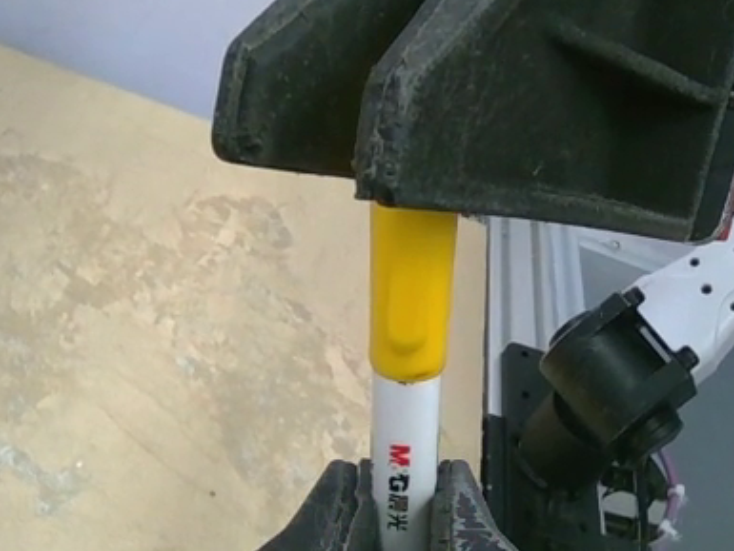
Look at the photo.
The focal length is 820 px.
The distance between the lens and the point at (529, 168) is 109 mm.
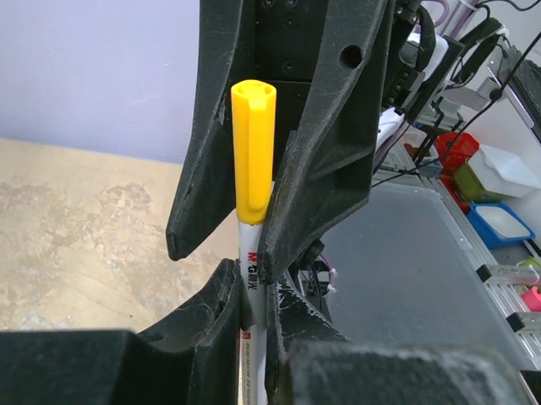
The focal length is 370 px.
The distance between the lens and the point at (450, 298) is 696 mm.
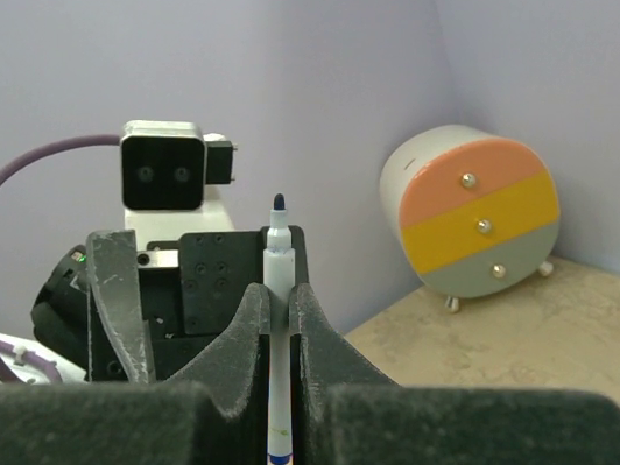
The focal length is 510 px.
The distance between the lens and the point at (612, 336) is 658 mm.
